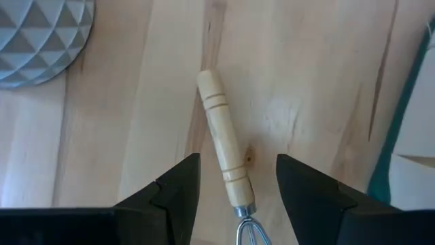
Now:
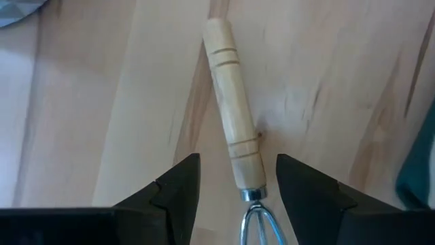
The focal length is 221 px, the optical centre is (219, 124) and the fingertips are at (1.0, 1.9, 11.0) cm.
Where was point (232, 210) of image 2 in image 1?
[227, 223]
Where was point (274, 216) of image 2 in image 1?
[263, 228]
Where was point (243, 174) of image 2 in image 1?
[235, 194]
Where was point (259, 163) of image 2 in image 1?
[247, 185]
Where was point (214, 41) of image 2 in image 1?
[206, 89]
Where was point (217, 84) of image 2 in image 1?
[211, 122]
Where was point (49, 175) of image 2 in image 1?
[78, 195]
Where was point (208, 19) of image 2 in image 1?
[200, 70]
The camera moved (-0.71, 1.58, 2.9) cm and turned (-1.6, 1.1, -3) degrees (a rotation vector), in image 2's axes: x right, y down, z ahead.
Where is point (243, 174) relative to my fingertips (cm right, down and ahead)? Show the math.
Same point in image 1: (235, 194)
Lens distortion: small
With the camera's turn undone = (235, 194) rotated by (1.6, -1.1, 3) degrees = (227, 188)
Shift in x = 227 - 243 = -16 px
Pixels from centre = 227 - 219 = 8 px
Depth = (focal length * move right - pixels from centre * move ahead) / shift = (221 * (-0.71) - 8 * 2.9) / (-16) = (-156.91 - 23.2) / (-16) = -180.11 / (-16) = 11.3 cm
Right of the camera = (x - centre x) * depth / focal length = (243 - 219) * 11.3 / 221 = 1.2 cm
Down from the camera = (y - centre y) * depth / focal length = (174 - 124) * 11.3 / 221 = 2.6 cm
Offset = (right, down, depth) - fingertips = (1.2, 2.6, 11.3) - (1.0, 1.9, 11.0) = (0.2, 0.7, 0.3) cm
Would closing now pinch that exact spot? yes
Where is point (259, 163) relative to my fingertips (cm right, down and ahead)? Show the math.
Same point in image 1: (247, 185)
Lens distortion: small
With the camera's turn undone = (247, 185) rotated by (1.6, -1.1, 3) degrees = (239, 180)
Shift in x = 239 - 259 = -20 px
Pixels from centre = 239 - 219 = 20 px
Depth = (focal length * move right - pixels from centre * move ahead) / shift = (221 * (-0.71) - 20 * 2.9) / (-20) = (-156.91 - 58) / (-20) = -214.91 / (-20) = 10.7 cm
Right of the camera = (x - centre x) * depth / focal length = (259 - 219) * 10.7 / 221 = 1.9 cm
Down from the camera = (y - centre y) * depth / focal length = (163 - 124) * 10.7 / 221 = 1.9 cm
Offset = (right, down, depth) - fingertips = (1.9, 1.9, 10.7) - (1.0, 1.9, 11.0) = (0.9, 0.0, -0.3) cm
Would closing now pinch that exact spot? yes
